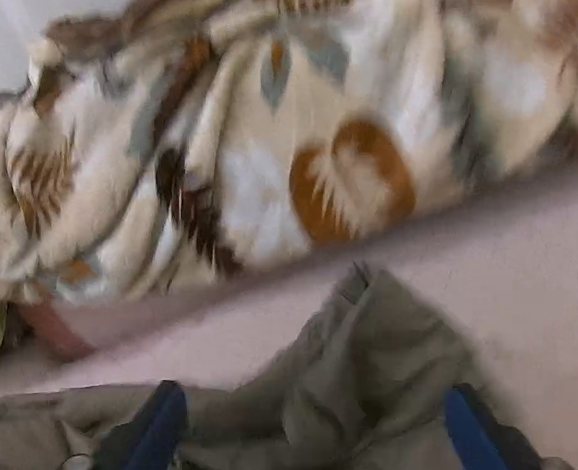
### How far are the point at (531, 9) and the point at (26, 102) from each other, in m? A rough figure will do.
Looks like 0.62 metres.

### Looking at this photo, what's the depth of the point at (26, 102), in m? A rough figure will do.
Roughly 0.41 metres.

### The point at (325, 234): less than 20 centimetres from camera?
No.

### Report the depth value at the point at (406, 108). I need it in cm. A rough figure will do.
Close to 31 centimetres.

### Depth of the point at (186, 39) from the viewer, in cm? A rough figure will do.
I'd estimate 35 centimetres.

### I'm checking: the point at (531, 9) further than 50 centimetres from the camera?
No.

